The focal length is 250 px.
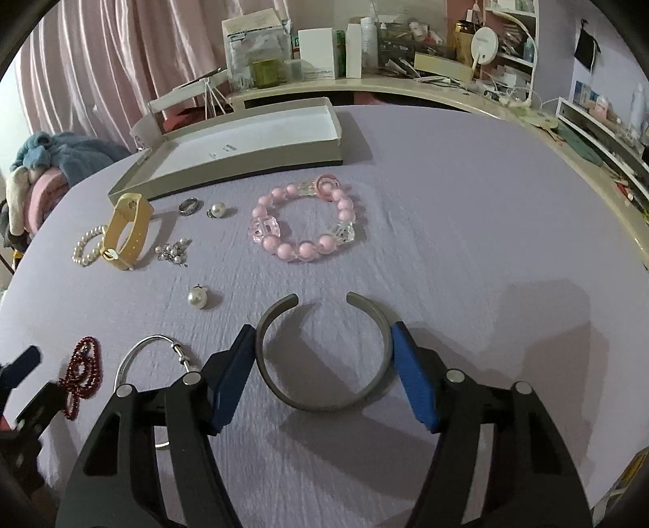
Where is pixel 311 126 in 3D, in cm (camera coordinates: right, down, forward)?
(-1.7, -18.8, 30.7)

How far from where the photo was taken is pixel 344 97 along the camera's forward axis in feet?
2.136

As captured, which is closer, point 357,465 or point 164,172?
point 357,465

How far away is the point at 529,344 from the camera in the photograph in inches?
4.21

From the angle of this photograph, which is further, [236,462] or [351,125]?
[351,125]

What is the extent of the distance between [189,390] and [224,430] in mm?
55

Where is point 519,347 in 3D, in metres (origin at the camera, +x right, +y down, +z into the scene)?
(0.114, 0.049, 0.107)

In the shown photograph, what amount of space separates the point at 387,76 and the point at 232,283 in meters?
0.871

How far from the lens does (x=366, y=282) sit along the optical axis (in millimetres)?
146

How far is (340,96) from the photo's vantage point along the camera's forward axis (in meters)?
0.649

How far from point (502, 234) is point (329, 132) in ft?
0.765

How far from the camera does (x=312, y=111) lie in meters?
0.337

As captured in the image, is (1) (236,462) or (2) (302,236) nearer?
(1) (236,462)

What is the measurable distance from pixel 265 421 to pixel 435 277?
4.95 inches

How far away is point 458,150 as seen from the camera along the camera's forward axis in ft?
0.819

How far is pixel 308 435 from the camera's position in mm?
96

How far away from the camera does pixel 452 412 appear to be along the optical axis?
0.177 feet

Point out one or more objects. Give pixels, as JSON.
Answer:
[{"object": "ring", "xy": [189, 205]}, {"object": "cluttered desk", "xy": [365, 53]}, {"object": "pink bead bracelet", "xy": [304, 221]}, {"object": "grey open cuff bangle", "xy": [324, 358]}]
